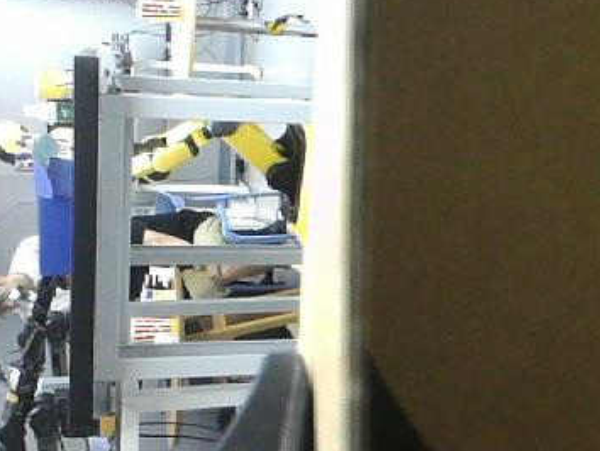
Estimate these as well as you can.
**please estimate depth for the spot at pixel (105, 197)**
About 155cm.

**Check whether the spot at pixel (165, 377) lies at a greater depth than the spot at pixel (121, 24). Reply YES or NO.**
NO.

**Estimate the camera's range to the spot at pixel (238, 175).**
About 425cm.

